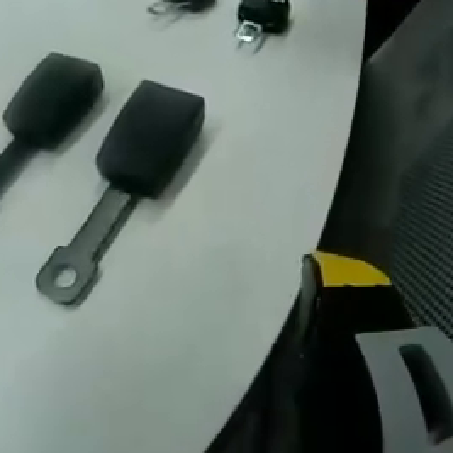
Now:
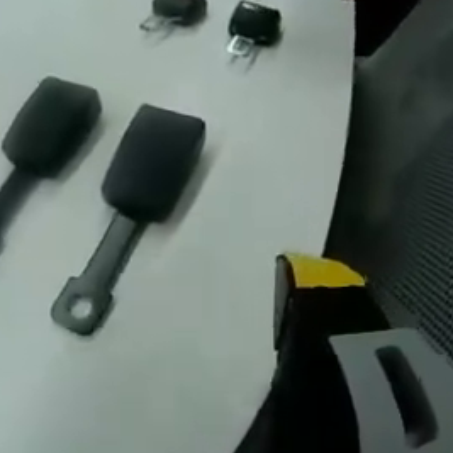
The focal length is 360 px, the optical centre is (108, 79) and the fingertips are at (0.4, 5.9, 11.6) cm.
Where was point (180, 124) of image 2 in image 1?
[179, 101]
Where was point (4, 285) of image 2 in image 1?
out of view
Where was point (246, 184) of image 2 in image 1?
[246, 164]
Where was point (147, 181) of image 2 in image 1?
[143, 156]
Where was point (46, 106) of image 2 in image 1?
[48, 80]
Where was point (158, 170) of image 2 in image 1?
[155, 145]
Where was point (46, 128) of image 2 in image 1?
[47, 101]
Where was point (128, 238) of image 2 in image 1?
[119, 211]
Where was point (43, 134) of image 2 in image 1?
[43, 107]
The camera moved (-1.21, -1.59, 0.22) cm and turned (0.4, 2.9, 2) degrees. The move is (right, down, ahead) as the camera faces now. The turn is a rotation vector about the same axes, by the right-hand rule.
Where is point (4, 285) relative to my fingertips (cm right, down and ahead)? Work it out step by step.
Match in image 1: out of view, so can't triangulate
Estimated depth: about 18.3 cm
Right of the camera: about -6.2 cm
Down from the camera: about 12.3 cm
Offset = (right, down, depth) - fingertips = (-6.2, 12.3, 18.3) - (0.4, 5.9, 11.6) = (-6.6, 6.4, 6.7) cm
Between the fingers? no
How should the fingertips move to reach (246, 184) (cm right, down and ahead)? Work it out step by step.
Match in image 1: (246, 164)
Lens distortion: too large to triangulate
Estimated depth: about 22.4 cm
Right of the camera: about 9.4 cm
Down from the camera: about 7.1 cm
Offset = (right, down, depth) - fingertips = (9.4, 7.1, 22.4) - (0.4, 5.9, 11.6) = (9.0, 1.2, 10.8) cm
Between the fingers? no
